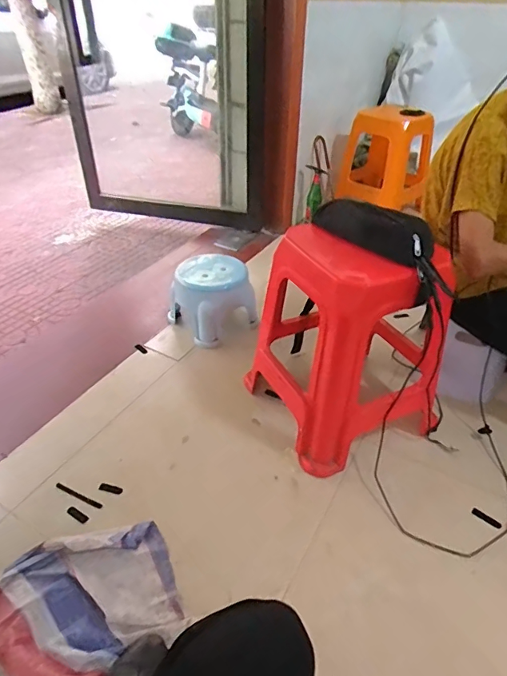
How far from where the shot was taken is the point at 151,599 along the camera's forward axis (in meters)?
0.831

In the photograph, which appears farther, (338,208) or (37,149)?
(37,149)

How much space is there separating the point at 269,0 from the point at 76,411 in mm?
1582

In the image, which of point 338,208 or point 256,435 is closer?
point 338,208

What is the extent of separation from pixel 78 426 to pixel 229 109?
1398 millimetres

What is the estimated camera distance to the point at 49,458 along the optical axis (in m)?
1.029

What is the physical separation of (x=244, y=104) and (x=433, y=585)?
5.709 feet

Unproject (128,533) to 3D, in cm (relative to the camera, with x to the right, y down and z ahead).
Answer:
(-25.3, 39.6, 92.5)

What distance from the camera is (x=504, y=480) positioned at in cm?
105.0

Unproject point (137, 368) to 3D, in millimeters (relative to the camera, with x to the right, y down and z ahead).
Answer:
(-332, 88, 1305)

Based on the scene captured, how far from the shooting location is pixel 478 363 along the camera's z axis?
46.05 inches

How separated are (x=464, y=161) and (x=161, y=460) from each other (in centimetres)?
95.8

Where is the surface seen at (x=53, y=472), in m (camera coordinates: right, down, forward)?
(-0.440, 0.297, 1.009)

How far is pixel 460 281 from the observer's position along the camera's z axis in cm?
109.6

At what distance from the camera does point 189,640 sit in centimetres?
46.3

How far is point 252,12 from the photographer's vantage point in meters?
1.660

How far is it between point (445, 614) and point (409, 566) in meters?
0.095

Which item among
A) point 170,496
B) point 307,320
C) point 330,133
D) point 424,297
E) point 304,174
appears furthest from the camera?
point 330,133

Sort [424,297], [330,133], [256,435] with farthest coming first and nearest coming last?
[330,133] → [256,435] → [424,297]

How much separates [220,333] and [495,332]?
78.4cm

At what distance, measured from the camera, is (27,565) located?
0.863m

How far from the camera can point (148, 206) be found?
202.6 cm
